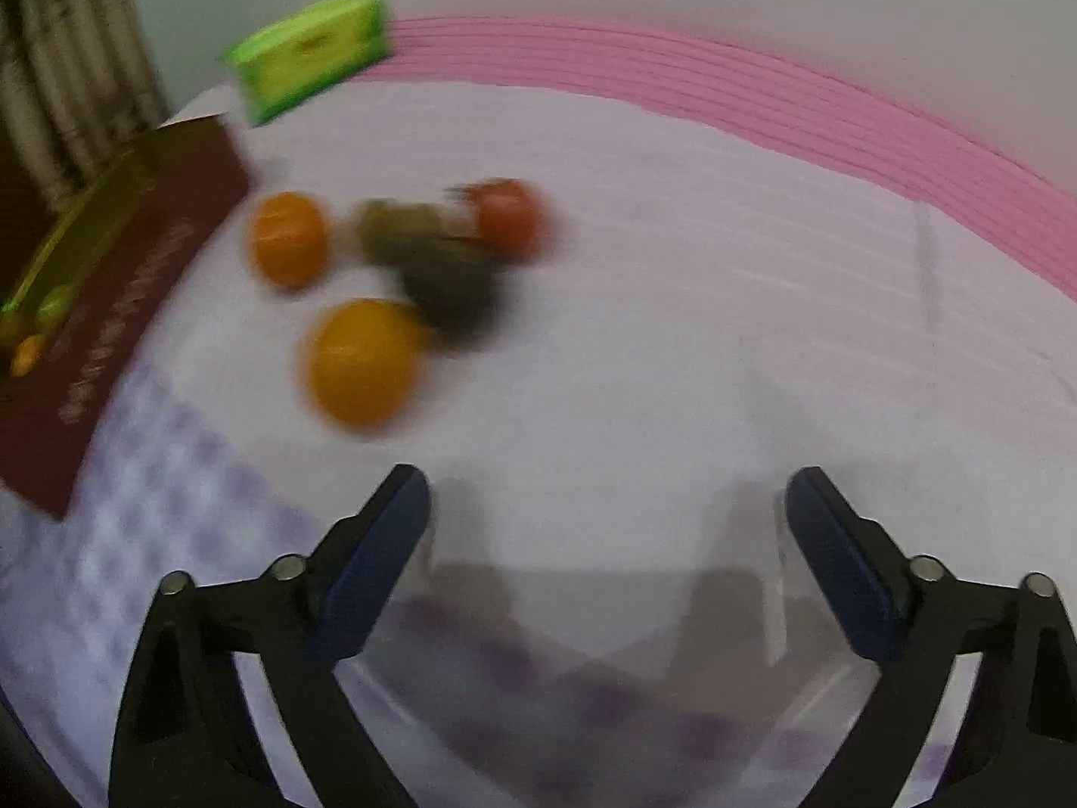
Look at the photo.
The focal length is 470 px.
What's the minimum gripper opening that fits around the red tomato in inches? 1.0
Could you estimate how far the red tomato is from the camera in inches? 6.2
Depth reading at the orange @ x=363, y=349 in inches? 4.6
